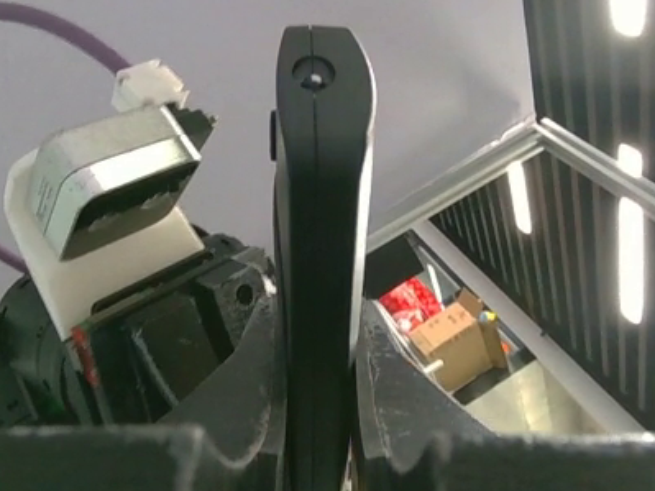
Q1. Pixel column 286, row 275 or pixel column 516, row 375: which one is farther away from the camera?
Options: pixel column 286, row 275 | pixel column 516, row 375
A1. pixel column 516, row 375

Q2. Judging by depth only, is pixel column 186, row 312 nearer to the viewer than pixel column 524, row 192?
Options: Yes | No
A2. Yes

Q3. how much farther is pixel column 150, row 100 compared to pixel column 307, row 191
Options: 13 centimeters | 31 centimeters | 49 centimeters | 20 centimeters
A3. 13 centimeters

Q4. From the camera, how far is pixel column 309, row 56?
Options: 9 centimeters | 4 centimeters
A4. 9 centimeters

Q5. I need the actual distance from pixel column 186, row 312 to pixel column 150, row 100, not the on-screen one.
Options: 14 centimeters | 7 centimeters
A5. 7 centimeters

